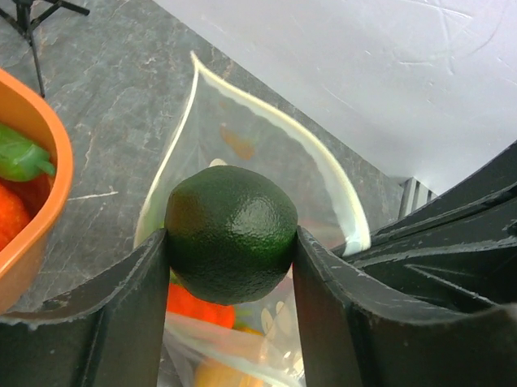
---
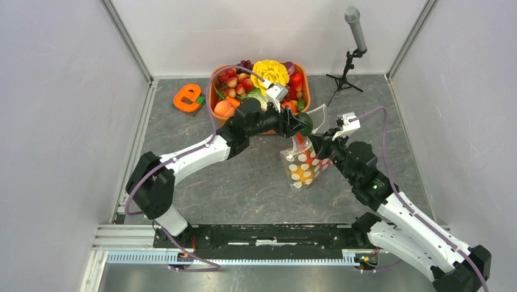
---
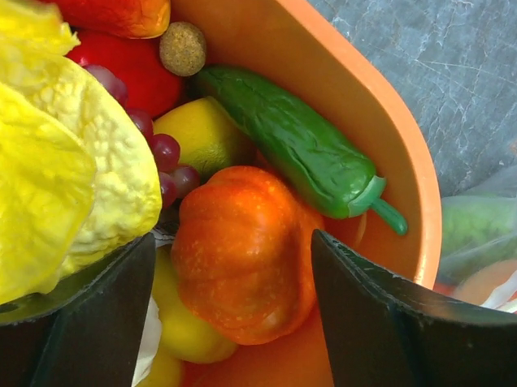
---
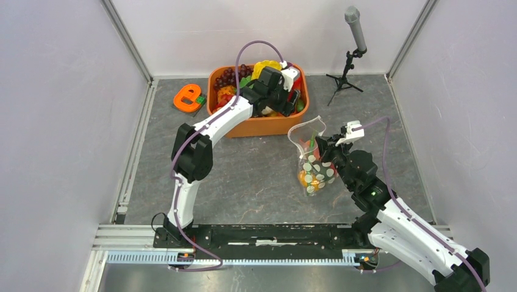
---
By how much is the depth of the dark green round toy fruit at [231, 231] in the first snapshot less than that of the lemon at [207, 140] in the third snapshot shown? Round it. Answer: 6 cm
